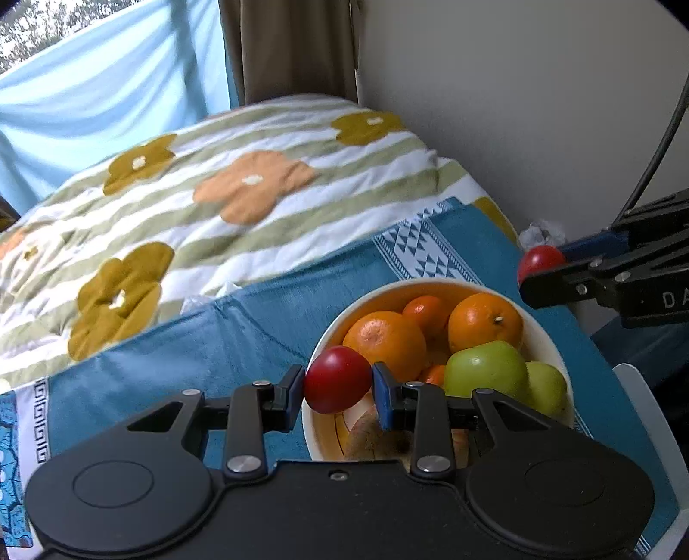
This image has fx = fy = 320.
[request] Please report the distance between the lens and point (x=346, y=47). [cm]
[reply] 101.1 centimeters
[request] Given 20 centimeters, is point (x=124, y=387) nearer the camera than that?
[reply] Nope
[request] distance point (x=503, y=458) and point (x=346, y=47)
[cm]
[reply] 142.4 centimeters
